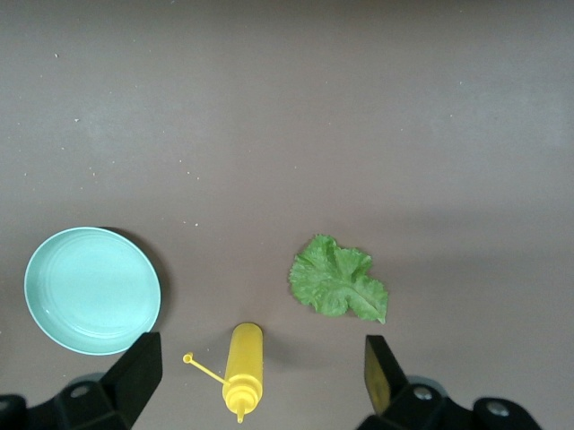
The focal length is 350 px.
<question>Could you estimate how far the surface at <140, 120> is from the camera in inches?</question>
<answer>19.3 in</answer>
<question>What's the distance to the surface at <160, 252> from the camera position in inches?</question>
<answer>20.6 in</answer>
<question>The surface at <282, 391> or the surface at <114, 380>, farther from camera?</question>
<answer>the surface at <282, 391></answer>
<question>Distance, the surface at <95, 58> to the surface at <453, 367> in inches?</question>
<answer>28.1 in</answer>
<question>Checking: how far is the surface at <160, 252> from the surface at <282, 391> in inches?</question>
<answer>11.7 in</answer>
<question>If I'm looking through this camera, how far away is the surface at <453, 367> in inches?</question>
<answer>22.0 in</answer>
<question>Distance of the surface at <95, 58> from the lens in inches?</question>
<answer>18.8 in</answer>
